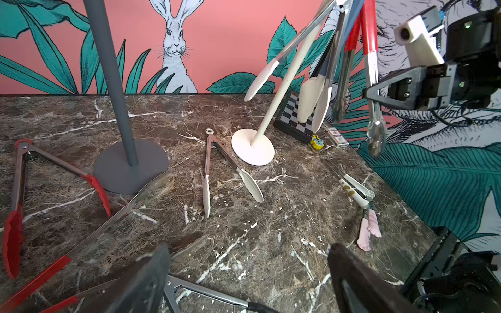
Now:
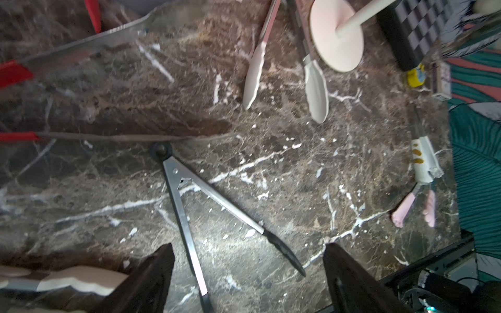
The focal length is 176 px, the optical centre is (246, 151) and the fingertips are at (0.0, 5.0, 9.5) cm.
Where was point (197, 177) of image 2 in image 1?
[187, 281]
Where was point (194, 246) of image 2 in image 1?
out of view
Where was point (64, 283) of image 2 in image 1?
out of view
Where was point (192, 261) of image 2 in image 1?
out of view
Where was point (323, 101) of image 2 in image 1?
[257, 188]
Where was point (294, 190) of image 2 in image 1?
[265, 259]
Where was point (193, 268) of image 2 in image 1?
out of view
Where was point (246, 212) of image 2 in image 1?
[233, 295]
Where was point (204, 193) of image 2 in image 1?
[195, 294]
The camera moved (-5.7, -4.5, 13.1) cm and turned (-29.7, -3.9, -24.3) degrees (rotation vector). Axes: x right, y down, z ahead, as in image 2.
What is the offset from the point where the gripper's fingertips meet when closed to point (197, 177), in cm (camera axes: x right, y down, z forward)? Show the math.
Same point in image 1: (187, 281)
Lens distortion: small, but non-square pixels can throw off triangulation
Estimated depth: about 20.2 cm
Right of the camera: about -5.5 cm
Down from the camera: about 2.8 cm
From the fingertips = (right, down, depth) - fingertips = (-5.5, 2.8, 20.2) - (0.0, 5.0, 9.5) = (-5.5, -2.2, 10.7) cm
Between the fingers? no
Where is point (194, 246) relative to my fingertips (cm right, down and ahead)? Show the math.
Same point in image 1: out of view, so can't triangulate
Estimated depth: about 19.2 cm
Right of the camera: about -5.6 cm
Down from the camera: about 9.7 cm
From the fingertips = (right, down, depth) - fingertips = (-5.6, 9.7, 19.2) - (0.0, 5.0, 9.5) = (-5.6, 4.7, 9.7) cm
Between the fingers? no
